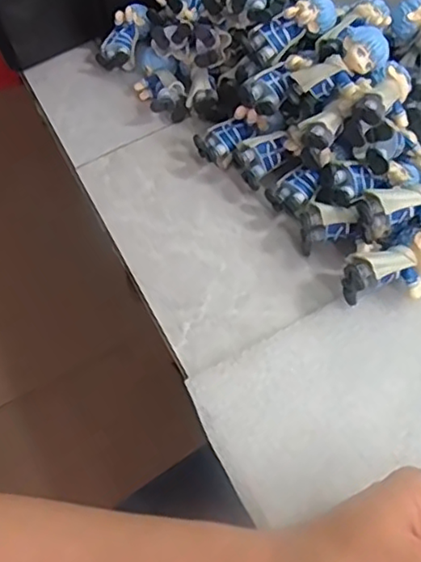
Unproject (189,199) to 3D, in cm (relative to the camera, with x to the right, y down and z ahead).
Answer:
(-1.4, -5.5, 40.6)

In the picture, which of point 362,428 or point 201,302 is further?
point 201,302

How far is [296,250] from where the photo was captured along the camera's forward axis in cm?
38.1

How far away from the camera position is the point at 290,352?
0.349m

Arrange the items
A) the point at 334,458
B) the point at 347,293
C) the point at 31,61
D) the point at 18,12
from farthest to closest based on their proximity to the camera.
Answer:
the point at 31,61 → the point at 18,12 → the point at 347,293 → the point at 334,458

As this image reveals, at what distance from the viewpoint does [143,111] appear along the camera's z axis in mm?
445

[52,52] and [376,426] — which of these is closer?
[376,426]

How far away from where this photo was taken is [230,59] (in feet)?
1.382

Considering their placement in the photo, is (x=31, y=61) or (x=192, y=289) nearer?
(x=192, y=289)

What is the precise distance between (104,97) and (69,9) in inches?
2.84

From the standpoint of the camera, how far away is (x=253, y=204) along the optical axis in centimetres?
39.7

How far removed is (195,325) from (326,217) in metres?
0.100

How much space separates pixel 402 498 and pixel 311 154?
0.627 feet

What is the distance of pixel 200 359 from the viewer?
350 millimetres

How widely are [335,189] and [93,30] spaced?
0.823 feet

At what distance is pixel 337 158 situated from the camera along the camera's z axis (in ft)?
1.243

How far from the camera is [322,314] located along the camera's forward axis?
0.360 m

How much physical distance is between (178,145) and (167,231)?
7.1 cm

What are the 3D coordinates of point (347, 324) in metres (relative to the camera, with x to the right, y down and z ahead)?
(0.077, 0.023, 0.355)

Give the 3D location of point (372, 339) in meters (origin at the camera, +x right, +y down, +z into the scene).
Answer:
(0.089, 0.031, 0.350)

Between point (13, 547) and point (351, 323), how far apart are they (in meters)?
0.204

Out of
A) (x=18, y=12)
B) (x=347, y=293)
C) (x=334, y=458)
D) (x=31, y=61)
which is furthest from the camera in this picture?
(x=31, y=61)

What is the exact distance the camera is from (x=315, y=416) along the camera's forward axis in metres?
0.333
